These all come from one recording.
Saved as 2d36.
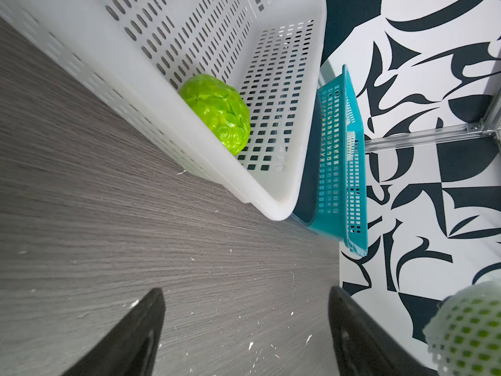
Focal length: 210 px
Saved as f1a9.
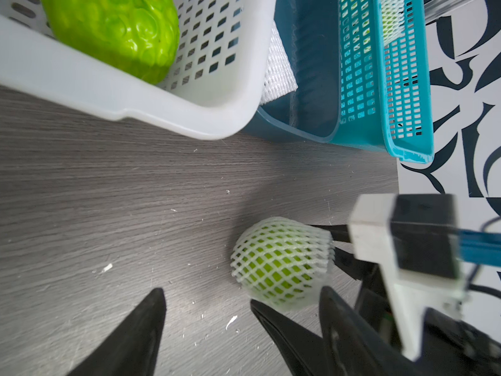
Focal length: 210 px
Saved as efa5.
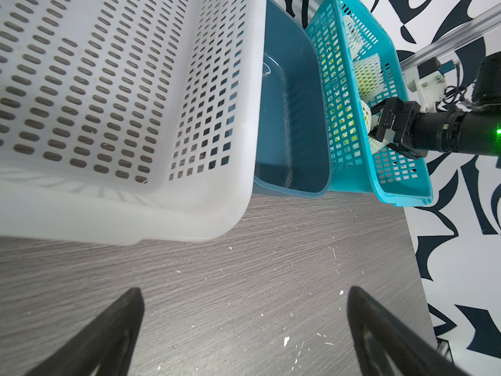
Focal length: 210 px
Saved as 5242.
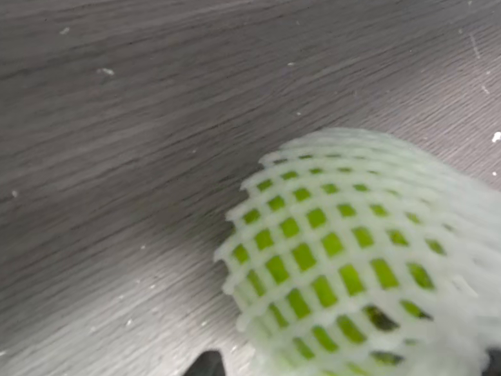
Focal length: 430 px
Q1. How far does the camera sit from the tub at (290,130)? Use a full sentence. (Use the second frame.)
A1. The tub at (290,130) is at a depth of 0.194 m.

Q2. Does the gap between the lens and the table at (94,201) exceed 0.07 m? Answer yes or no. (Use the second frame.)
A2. yes

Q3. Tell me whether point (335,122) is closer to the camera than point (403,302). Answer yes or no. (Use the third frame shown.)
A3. yes

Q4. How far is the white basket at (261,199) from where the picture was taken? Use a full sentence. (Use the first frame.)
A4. The white basket at (261,199) sits 0.134 m from the camera.

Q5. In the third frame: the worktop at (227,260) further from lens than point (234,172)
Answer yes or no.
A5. yes

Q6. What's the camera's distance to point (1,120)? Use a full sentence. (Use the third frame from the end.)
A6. Point (1,120) lies at roughly 0.114 m from the camera.

